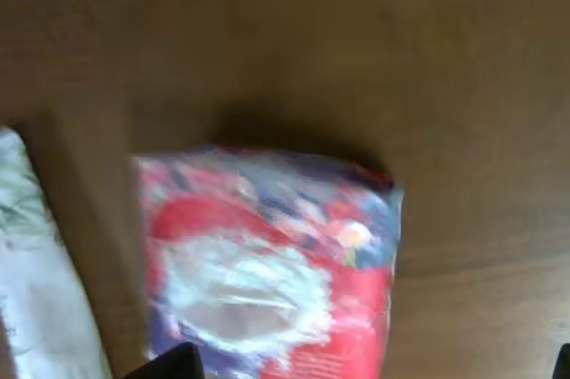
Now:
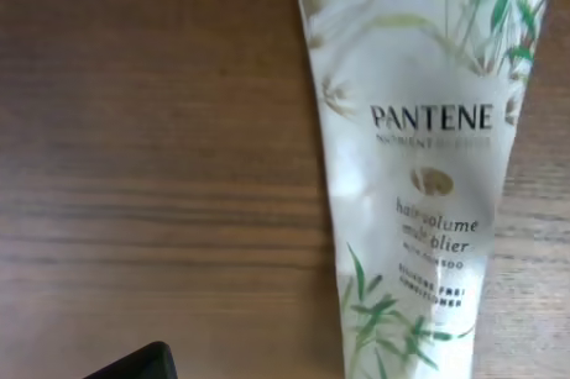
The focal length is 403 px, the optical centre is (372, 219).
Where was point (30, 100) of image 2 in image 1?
[132, 241]
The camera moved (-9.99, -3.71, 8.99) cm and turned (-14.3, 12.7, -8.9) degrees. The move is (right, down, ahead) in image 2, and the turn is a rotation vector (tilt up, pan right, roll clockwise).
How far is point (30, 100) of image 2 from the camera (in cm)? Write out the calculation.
Match in image 1: (132, 241)
Lens distortion: small
With the camera's turn undone = (132, 241) rotated by (14.3, -12.7, 8.9) degrees = (-13, 79)
Shift in x = -13 − 30 = -43 px
Pixels from centre = -13 − 372 = -385 px
Depth = (focal length × move right − pixels from centre × move ahead) / shift = (403 × (-9.99) − (-385) × 8.99) / (-43) = (-4025.97 − (-3461.15)) / (-43) = -564.82 / (-43) = 13.1 cm
